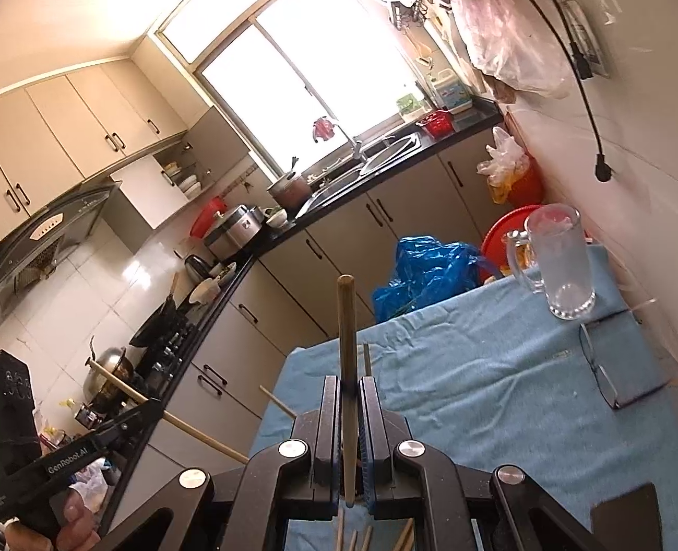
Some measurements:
Which is at less depth: pixel (520, 518) or pixel (497, 183)? Answer in JSON. -> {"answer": "pixel (520, 518)"}
From the camera's point of view, which is nearer: pixel (396, 298) or pixel (411, 99)? Answer in JSON. -> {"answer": "pixel (396, 298)"}
Estimate the distance from the camera to pixel (449, 208). Measure in cm. Answer in JSON. -> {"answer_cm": 136.6}
Looking at this photo, would you say pixel (402, 542) is nearer to the camera than pixel (258, 256)? Answer in JSON. -> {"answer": true}
How far apart are pixel (411, 99) and pixel (449, 208) in real space, point to point? Measure in cm. Answer in JSON. -> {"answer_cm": 73.7}
